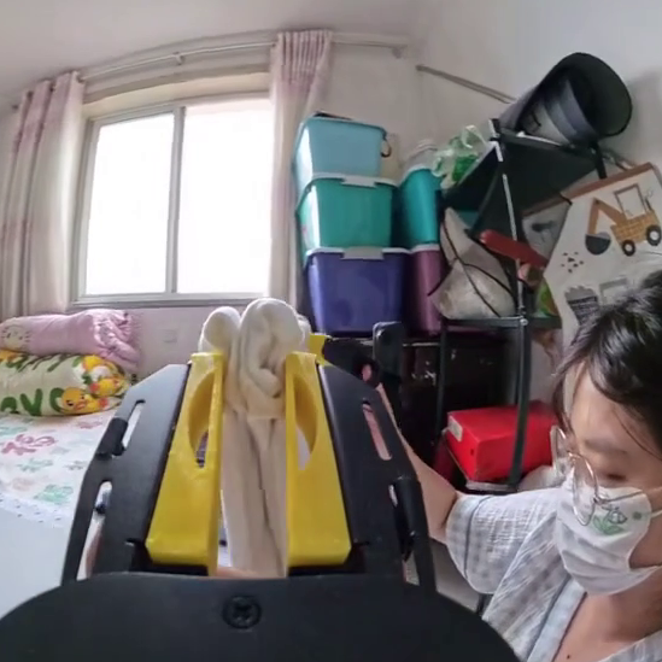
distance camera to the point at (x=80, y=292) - 2.39 m
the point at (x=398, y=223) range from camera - 1.82 m
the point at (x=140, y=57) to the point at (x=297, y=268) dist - 2.46 m
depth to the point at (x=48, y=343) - 1.64 m
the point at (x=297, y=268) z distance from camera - 2.14 m
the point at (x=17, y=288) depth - 1.97 m
